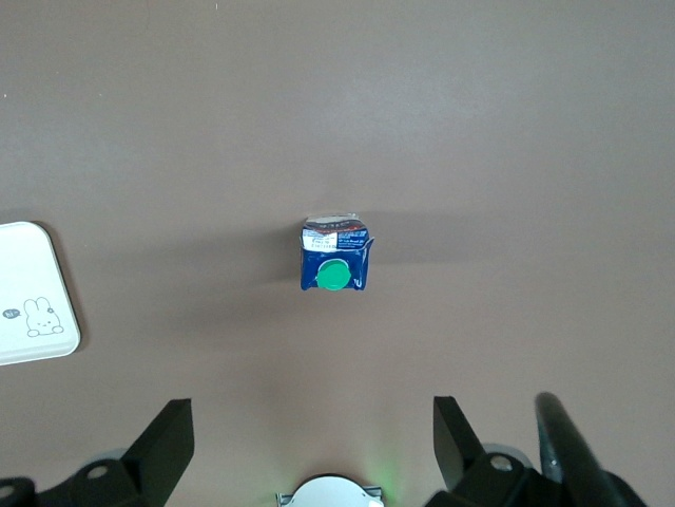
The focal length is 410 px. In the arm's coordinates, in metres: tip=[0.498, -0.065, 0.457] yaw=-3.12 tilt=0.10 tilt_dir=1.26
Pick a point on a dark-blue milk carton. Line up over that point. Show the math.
Dark-blue milk carton: pixel (335, 242)
Spot straight below the gripper: (335, 260)
Gap right in the picture ≈ 0.000 m
Gap up in the picture ≈ 0.017 m
Picture right, in the arm's axes = (cos(yaw), sin(yaw)) = (cos(-3.12), sin(-3.12)) = (-1.000, -0.022)
Picture up, in the arm's axes = (-sin(yaw), cos(yaw)) = (0.022, -1.000)
Move = gap right × picture right + gap up × picture up = 0.000 × (-1.000, -0.022) + 0.017 × (0.022, -1.000) = (0.000, -0.017) m
Goal = tip + move = (0.498, -0.065) + (0.000, -0.017) = (0.498, -0.082) m
Distance to move = √(0.000² + (-0.017)²) = 0.017 m
Lined up already (within 0.02 m)? 0.017 < 0.02, so yes
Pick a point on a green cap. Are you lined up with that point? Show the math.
Green cap: pixel (333, 275)
Spot straight below the gripper: (335, 260)
Gap right in the picture ≈ -0.001 m
Gap up in the picture ≈ -0.016 m
Picture right, in the arm's axes = (cos(yaw), sin(yaw)) = (cos(-3.12), sin(-3.12)) = (-1.000, -0.022)
Picture up, in the arm's axes = (-sin(yaw), cos(yaw)) = (0.022, -1.000)
Move = gap right × picture right + gap up × picture up = -0.001 × (-1.000, -0.022) + (-0.016) × (0.022, -1.000) = (0.001, 0.016) m
Goal = tip + move = (0.498, -0.065) + (0.001, 0.016) = (0.499, -0.049) m
Distance to move = √(0.001² + 0.016²) = 0.016 m
Lined up (within 0.02 m)? 0.016 < 0.02, so yes
